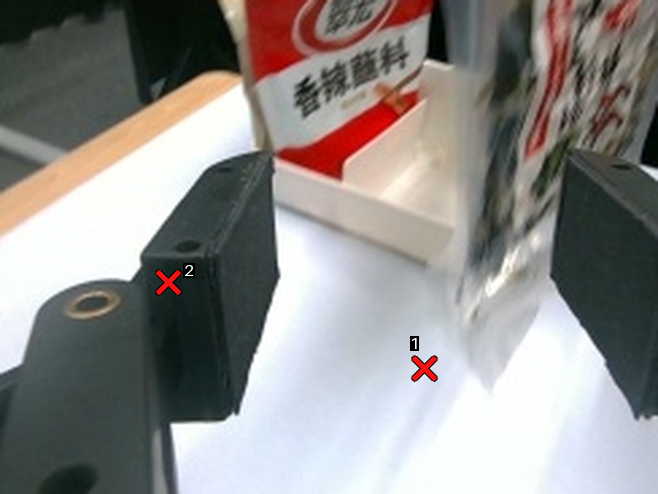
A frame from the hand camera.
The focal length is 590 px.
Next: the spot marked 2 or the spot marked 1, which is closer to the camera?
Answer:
The spot marked 2 is closer.
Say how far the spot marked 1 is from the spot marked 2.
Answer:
My estimate is 29.7 cm.
